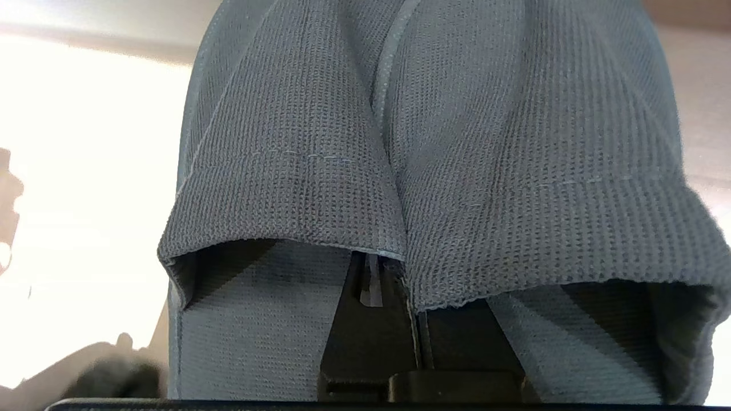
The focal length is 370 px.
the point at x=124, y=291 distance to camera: 0.522 meters
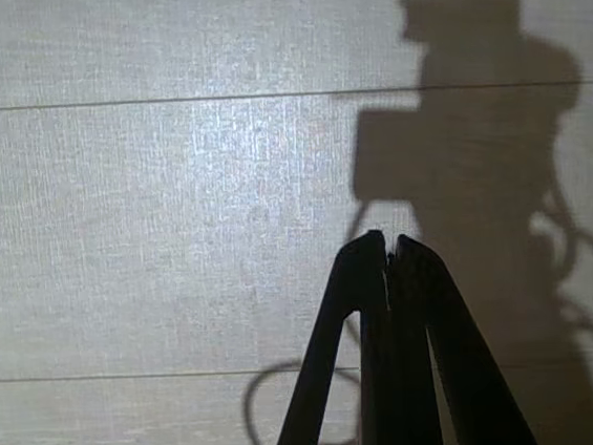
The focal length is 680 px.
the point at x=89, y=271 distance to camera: 0.491 meters
